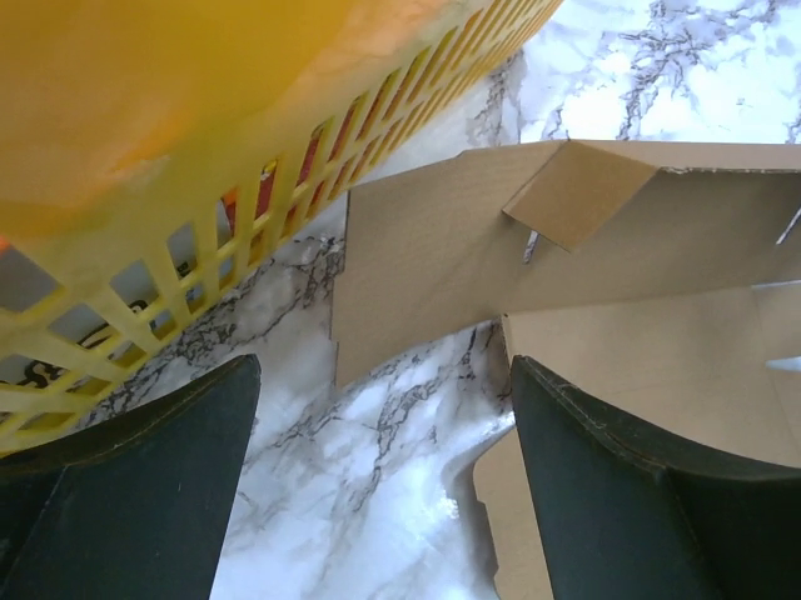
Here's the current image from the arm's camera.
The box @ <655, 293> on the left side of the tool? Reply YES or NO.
NO
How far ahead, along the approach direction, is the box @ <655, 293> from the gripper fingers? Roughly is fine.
Around 0.11 metres forward.
